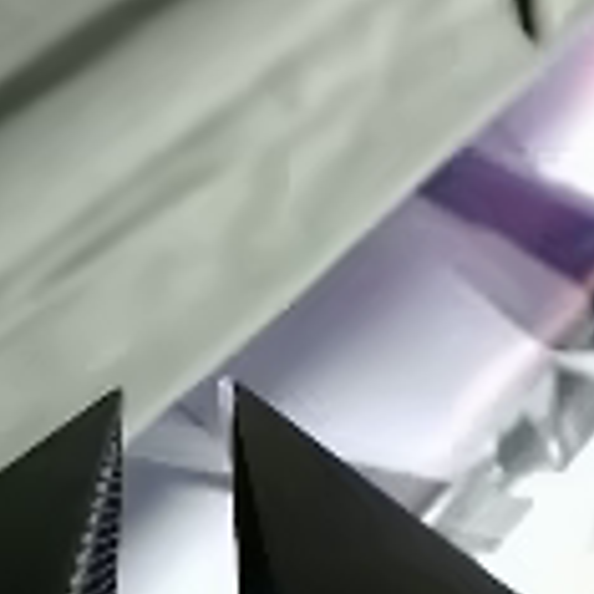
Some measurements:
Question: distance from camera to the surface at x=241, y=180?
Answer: 27.9 centimetres.

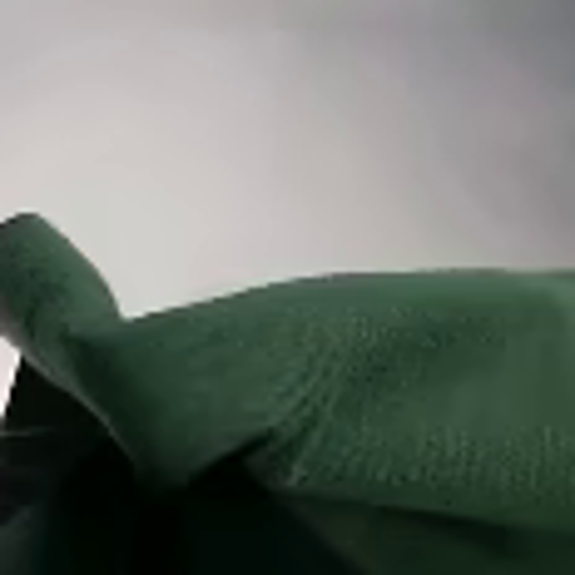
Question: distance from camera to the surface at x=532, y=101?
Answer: 89.0 centimetres.

